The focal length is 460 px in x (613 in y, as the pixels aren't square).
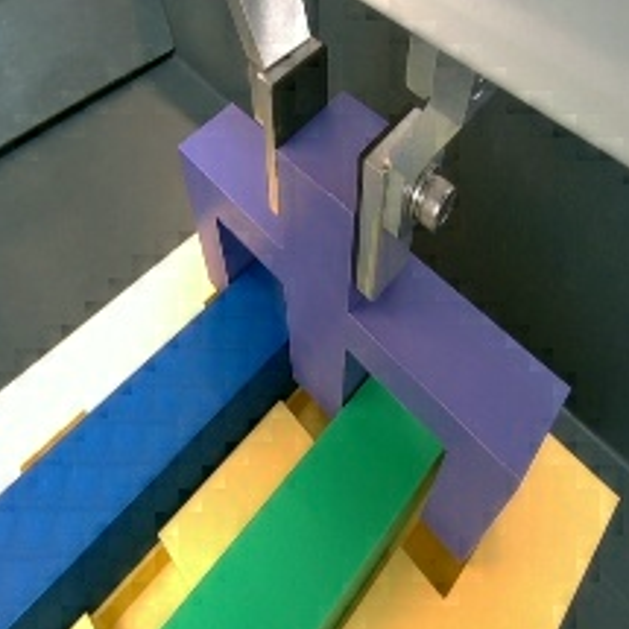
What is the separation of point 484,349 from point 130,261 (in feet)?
0.865

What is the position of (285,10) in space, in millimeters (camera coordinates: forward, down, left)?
(131, -65, 8)

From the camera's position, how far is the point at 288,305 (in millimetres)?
189

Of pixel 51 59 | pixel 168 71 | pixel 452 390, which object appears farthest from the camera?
pixel 168 71

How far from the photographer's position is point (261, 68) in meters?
0.135

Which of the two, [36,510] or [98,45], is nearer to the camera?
[36,510]

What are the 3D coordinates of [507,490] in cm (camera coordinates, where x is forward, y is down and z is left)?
(14.0, 4.1, -6.0)

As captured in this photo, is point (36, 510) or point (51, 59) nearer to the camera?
point (36, 510)

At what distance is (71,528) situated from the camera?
16.2cm

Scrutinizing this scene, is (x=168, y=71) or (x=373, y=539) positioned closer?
(x=373, y=539)

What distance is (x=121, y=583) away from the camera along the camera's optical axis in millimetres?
188

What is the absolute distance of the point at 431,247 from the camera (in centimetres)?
31.7

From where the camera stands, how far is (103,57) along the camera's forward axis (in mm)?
425

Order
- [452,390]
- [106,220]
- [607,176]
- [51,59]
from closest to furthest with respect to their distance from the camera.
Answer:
[452,390] < [607,176] < [106,220] < [51,59]

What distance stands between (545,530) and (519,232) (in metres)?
0.133

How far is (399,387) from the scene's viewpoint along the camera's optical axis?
0.514 ft

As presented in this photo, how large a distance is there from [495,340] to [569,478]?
8.5 cm

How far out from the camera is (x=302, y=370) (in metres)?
0.207

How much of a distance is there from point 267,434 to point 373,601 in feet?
0.228

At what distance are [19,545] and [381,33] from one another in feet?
0.892

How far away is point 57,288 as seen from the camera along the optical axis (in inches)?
12.54

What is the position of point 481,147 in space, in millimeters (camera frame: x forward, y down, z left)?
(270, -74, -98)
